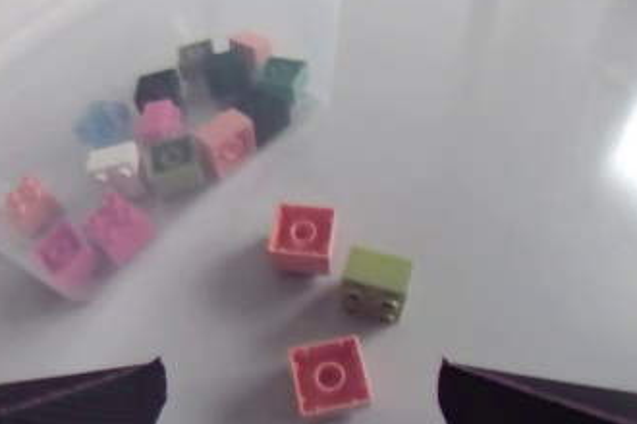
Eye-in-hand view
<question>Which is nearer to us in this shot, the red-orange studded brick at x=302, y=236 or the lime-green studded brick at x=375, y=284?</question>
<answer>The lime-green studded brick</answer>
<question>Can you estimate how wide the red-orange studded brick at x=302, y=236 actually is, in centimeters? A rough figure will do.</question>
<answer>3 centimeters</answer>
